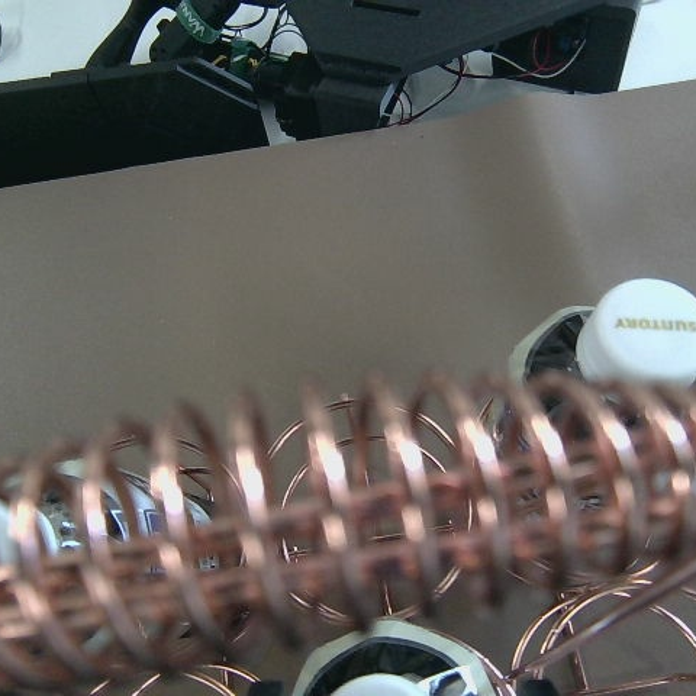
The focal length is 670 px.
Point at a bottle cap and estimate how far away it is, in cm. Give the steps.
Location: (648, 332)
Edge pixels: (643, 381), (649, 279)
Apparent span = sqrt((649 - 643)^2 + (381 - 279)^2) = 102 px
Physical span: about 2.6 cm
Depth = focal length * physical span / apparent span = 670 * 2.6 / 102 = 17.1 cm
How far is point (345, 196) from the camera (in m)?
0.457
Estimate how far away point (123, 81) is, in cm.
45.6
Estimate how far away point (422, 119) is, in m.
0.575
